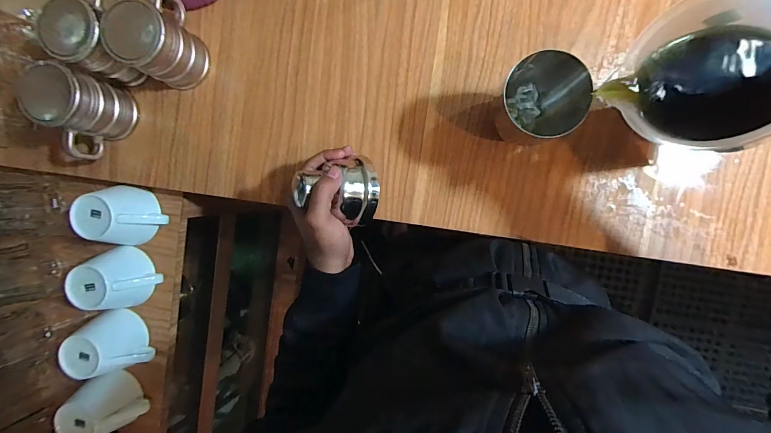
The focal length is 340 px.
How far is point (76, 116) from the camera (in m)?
0.387
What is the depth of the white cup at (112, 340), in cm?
48.2
